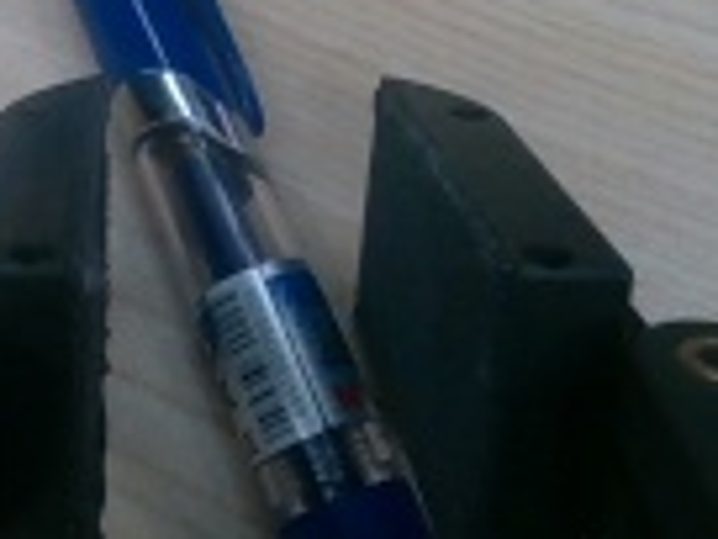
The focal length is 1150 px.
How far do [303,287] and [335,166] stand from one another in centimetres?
2.1

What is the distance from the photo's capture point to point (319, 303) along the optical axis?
0.336 feet

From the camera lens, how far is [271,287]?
3.93 inches

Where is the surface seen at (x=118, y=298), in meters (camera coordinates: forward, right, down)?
(0.109, -0.023, 0.003)

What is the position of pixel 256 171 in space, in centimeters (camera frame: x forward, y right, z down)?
(11.0, -1.0, -0.9)

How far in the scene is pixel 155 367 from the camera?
10.8cm

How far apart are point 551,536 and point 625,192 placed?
0.172 ft

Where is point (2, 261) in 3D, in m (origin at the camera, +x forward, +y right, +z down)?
(0.068, -0.022, 0.000)

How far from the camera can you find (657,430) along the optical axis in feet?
0.226

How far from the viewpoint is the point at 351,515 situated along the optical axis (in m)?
0.094

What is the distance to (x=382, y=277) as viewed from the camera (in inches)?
3.69

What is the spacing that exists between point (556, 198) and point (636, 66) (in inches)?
2.16

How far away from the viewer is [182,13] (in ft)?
0.374

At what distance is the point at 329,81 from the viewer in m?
0.123

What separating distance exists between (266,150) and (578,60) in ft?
0.118

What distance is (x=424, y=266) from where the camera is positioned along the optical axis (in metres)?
0.084
